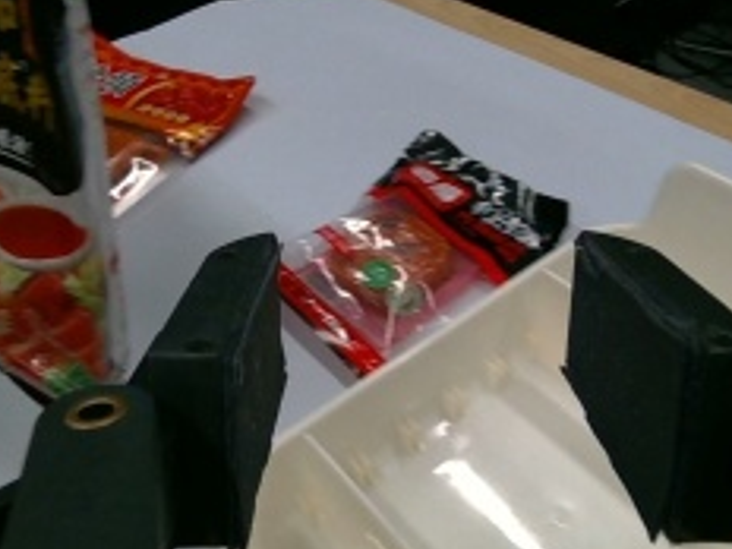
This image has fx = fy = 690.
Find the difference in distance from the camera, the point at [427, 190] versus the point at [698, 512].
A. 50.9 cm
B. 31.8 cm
B

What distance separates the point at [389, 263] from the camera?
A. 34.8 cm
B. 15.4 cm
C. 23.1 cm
A

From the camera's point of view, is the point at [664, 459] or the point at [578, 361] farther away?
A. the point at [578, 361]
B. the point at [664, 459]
A

